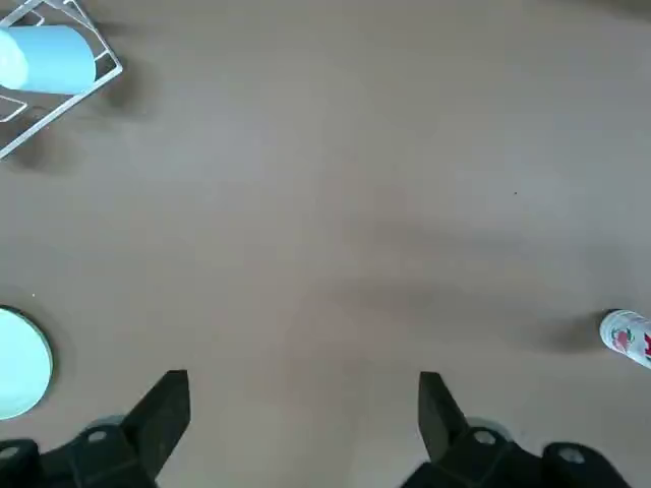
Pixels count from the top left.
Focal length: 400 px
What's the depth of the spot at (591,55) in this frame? About 56 cm
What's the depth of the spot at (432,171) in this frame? About 59 cm
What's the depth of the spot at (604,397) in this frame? About 65 cm
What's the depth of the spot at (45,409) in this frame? About 63 cm
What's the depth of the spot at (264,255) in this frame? About 60 cm
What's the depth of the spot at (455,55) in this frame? About 56 cm
